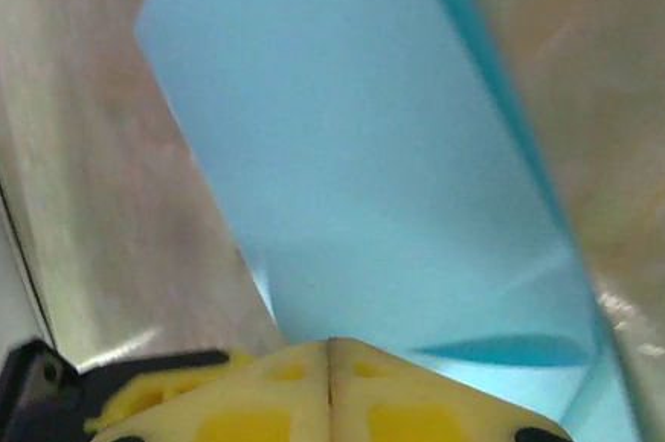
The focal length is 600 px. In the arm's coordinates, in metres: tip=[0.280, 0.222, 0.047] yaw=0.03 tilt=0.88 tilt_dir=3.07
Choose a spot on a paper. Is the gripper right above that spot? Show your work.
Paper: pixel (316, 44)
Going straight down, the gripper lands at: (466, 285)
Gap right in the image ~ -0.041 m
Gap up in the image ~ 0.041 m
Image right, in the arm's axes = (cos(yaw), sin(yaw)) = (cos(0.03), sin(0.03)) = (1.000, 0.030)
Image up, in the arm's axes = (-sin(yaw), cos(yaw)) = (-0.030, 1.000)
Move = gap right * image right + gap up * image up = -0.041 * (1.000, 0.030) + 0.041 * (-0.030, 1.000) = (-0.042, 0.040) m
New position = tip + move = (0.280, 0.222) + (-0.042, 0.040) = (0.238, 0.262) m
Length of the move = sqrt((-0.042)**2 + 0.040**2) = 0.058 m
Lined up (within 0.02 m)? 0.058 >= 0.02, so no
